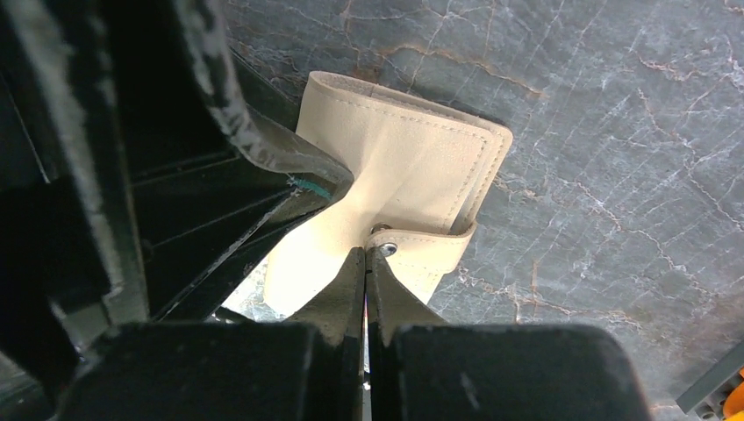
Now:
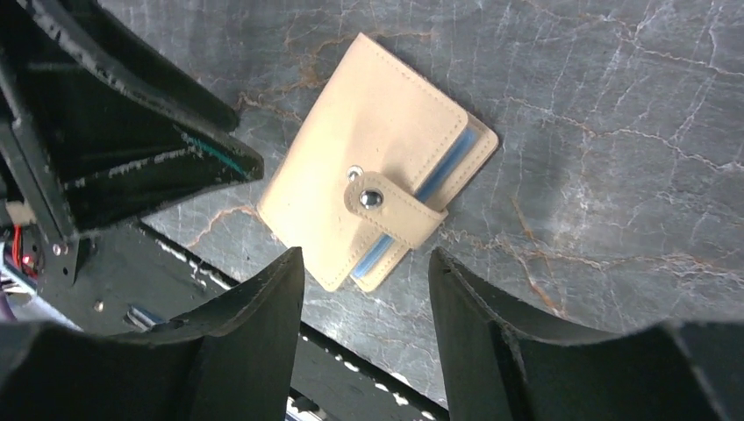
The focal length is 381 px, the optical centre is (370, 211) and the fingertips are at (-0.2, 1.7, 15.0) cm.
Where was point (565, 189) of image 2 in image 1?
[577, 262]
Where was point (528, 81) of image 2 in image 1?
[600, 174]
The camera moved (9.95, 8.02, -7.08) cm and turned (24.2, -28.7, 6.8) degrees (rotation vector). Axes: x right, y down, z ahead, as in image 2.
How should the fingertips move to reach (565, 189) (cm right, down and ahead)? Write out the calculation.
Same point in image 1: (577, 262)
Lens distortion: small
Without the rotation = (577, 262) rotated by (-24.2, 28.7, -6.8) degrees = (1108, 494)
Shift in x = 1108 − 565 = 543 px
Pixels from centre = 1108 − 370 = 738 px
Depth = (focal length × move right − pixels from centre × move ahead) / shift = (381 × 9.95 − 738 × (-7.08)) / 543 = (3790.95 − (-5225.04)) / 543 = 9015.99 / 543 = 16.6 cm
Right of the camera = (x − centre x) × depth / focal length = (565 − 370) × 16.6 / 381 = 8.5 cm
Down from the camera = (y − centre y) × depth / focal length = (189 − 211) × 16.6 / 381 = -1.0 cm
From the fingertips = (right, down, depth) − fingertips = (8.5, -1.0, 16.6) − (-0.2, 1.7, 15.0) = (8.7, -2.7, 1.6) cm
Between the fingers? no
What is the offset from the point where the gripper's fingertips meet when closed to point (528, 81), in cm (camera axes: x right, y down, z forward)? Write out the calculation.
Same point in image 1: (600, 174)
Lens distortion: small
Without the rotation = (600, 174) rotated by (-24.2, 28.7, -6.8) degrees = (1051, 310)
Shift in x = 1051 − 528 = 523 px
Pixels from centre = 1051 − 370 = 681 px
Depth = (focal length × move right − pixels from centre × move ahead) / shift = (381 × 9.95 − 681 × (-7.08)) / 523 = (3790.95 − (-4821.48)) / 523 = 8612.43 / 523 = 16.5 cm
Right of the camera = (x − centre x) × depth / focal length = (528 − 370) × 16.5 / 381 = 6.8 cm
Down from the camera = (y − centre y) × depth / focal length = (81 − 211) × 16.5 / 381 = -5.6 cm
From the fingertips = (right, down, depth) − fingertips = (6.8, -5.6, 16.5) − (-0.2, 1.7, 15.0) = (7.0, -7.3, 1.5) cm
Between the fingers? no
